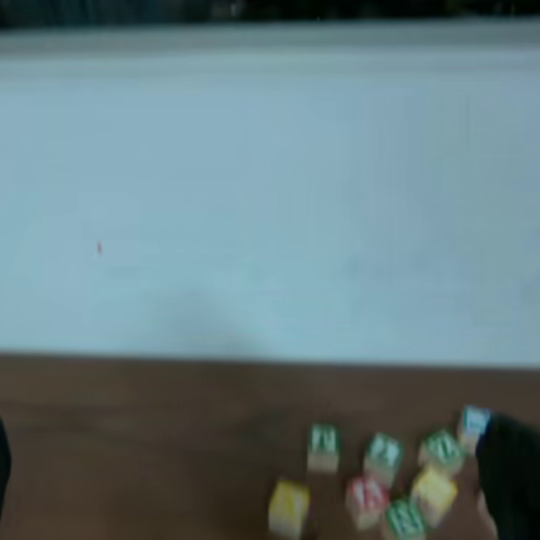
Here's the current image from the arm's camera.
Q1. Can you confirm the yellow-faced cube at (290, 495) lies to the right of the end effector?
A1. yes

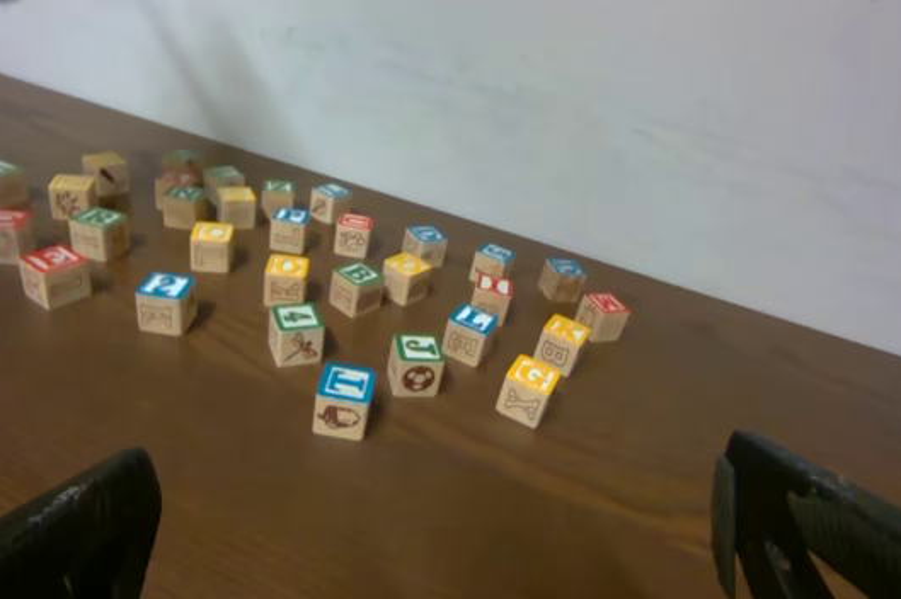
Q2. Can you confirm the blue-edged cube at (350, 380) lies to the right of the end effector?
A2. no

